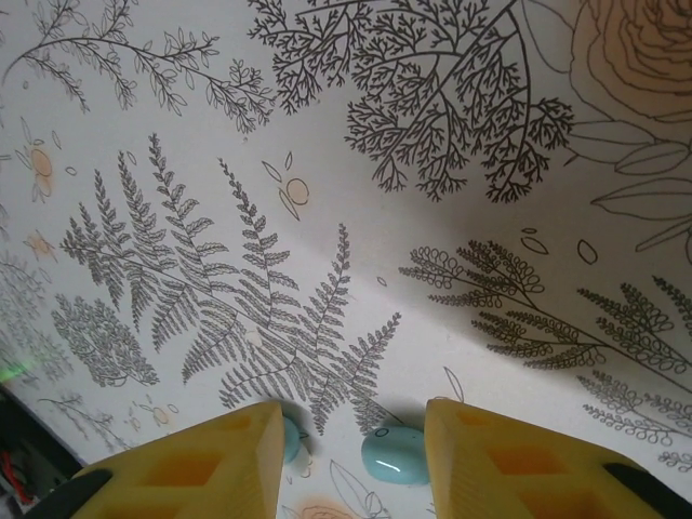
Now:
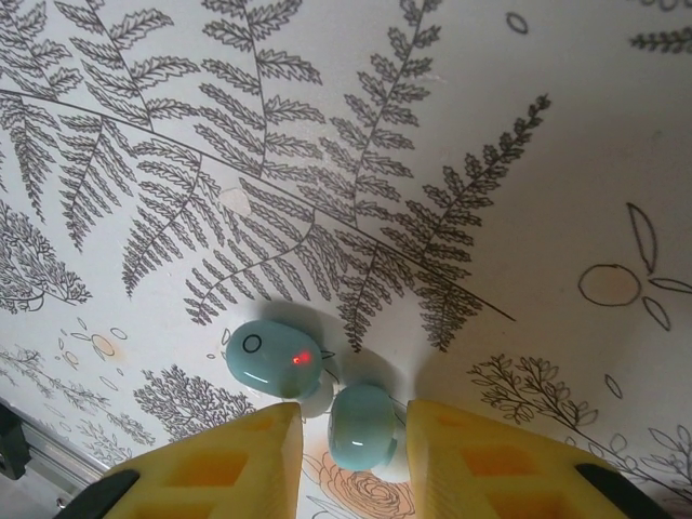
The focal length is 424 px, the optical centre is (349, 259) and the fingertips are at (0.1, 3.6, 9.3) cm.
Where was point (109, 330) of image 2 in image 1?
[167, 405]
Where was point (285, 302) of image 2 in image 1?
[280, 399]
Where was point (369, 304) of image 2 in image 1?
[326, 405]
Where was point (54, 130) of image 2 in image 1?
[156, 285]
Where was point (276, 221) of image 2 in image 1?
[275, 352]
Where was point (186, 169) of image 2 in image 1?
[228, 317]
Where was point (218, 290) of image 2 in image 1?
[241, 387]
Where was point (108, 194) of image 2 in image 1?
[181, 323]
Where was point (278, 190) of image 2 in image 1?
[277, 336]
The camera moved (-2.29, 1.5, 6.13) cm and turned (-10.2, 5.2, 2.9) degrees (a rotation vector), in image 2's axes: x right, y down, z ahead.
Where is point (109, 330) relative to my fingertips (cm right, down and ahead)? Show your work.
Same point in image 1: (167, 405)
Lens distortion: small
With the camera's turn undone = (167, 405) rotated by (10.2, -5.2, -2.9) degrees = (135, 339)
Shift in x = 135 - 109 = 26 px
Pixels from centre = 135 - 349 = -214 px
Depth = (focal length * move right - pixels from centre * move ahead) / shift = (424 * (-2.29) - (-214) * 6.13) / 26 = (-970.96 - (-1311.82)) / 26 = 340.86 / 26 = 13.1 cm
Right of the camera = (x - centre x) * depth / focal length = (109 - 349) * 13.1 / 424 = -7.4 cm
Down from the camera = (y - centre y) * depth / focal length = (330 - 259) * 13.1 / 424 = 2.2 cm
From the fingertips = (right, down, depth) - fingertips = (-7.4, 2.2, 13.1) - (0.1, 3.6, 9.3) = (-7.5, -1.4, 3.8) cm
Between the fingers? no
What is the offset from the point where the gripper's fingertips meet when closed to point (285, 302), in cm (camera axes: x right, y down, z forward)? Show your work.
Same point in image 1: (280, 399)
Lens distortion: small
With the camera's turn undone = (280, 399) rotated by (10.2, -5.2, -2.9) degrees = (249, 325)
Shift in x = 249 - 285 = -36 px
Pixels from centre = 249 - 349 = -100 px
Depth = (focal length * move right - pixels from centre * move ahead) / shift = (424 * (-2.29) - (-100) * 6.13) / (-36) = (-970.96 - (-613)) / (-36) = -357.96 / (-36) = 9.9 cm
Right of the camera = (x - centre x) * depth / focal length = (285 - 349) * 9.9 / 424 = -1.5 cm
Down from the camera = (y - centre y) * depth / focal length = (302 - 259) * 9.9 / 424 = 1.0 cm
From the fingertips = (right, down, depth) - fingertips = (-1.5, 1.0, 9.9) - (0.1, 3.6, 9.3) = (-1.6, -2.6, 0.6) cm
Between the fingers? no
